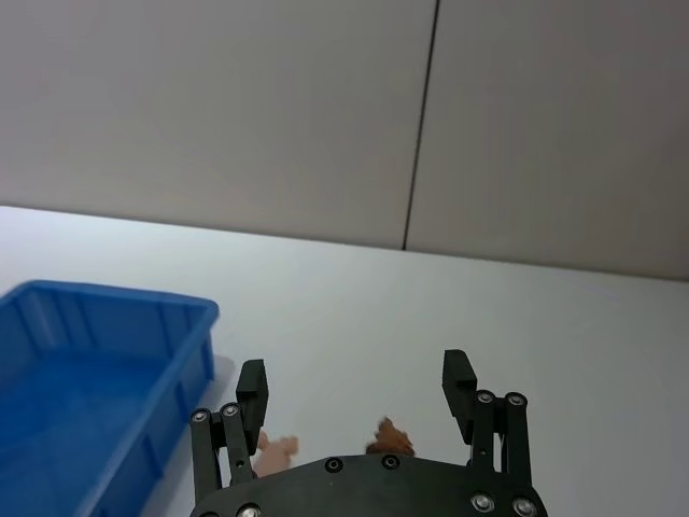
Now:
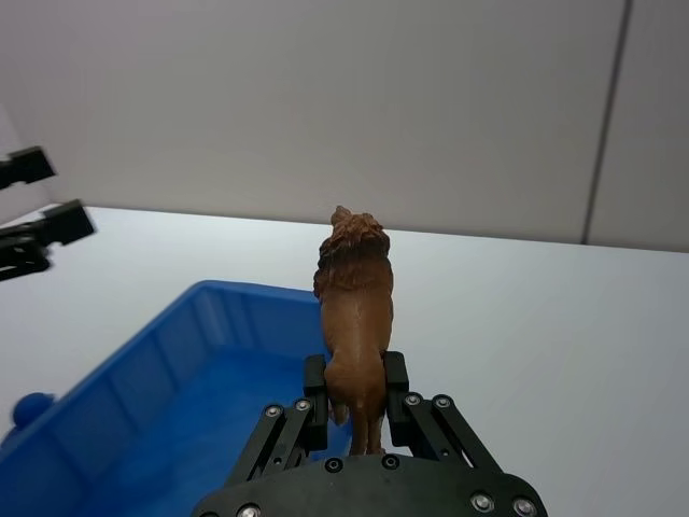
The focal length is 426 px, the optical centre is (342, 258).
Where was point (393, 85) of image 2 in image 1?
[242, 97]
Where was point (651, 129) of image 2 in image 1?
[448, 160]
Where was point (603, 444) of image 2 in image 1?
[397, 408]
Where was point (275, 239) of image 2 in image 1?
[118, 238]
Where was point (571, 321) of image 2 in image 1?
[385, 313]
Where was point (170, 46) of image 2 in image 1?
out of view
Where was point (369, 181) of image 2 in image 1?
[219, 185]
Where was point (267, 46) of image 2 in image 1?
[111, 40]
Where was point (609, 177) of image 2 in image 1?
[420, 195]
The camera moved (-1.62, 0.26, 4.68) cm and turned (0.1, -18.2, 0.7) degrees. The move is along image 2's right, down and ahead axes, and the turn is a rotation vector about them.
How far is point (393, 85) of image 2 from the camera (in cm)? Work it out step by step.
In image 1: (242, 97)
Lens distortion: small
With the camera's turn undone = (242, 97) rotated by (-0.1, 18.2, -0.7) degrees = (377, 102)
Parallax in y = 102 - 85 = 17 px
Pixels from centre = 102 - 258 = -156 px
Depth = (focal length · move down - pixels from centre · move ahead) / parallax = (426 · 0.26 - (-156) · 4.68) / 17 = (110.76 - (-730.08)) / 17 = 840.84 / 17 = 49.5 cm
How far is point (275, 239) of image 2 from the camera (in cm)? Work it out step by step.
In image 1: (118, 238)
Lens distortion: small
With the camera's turn undone = (118, 238) rotated by (-0.1, 18.2, -0.7) degrees = (270, 242)
Parallax in x = 270 - 275 = -5 px, too small to triangulate
Estimated depth ≈ 59.6 cm
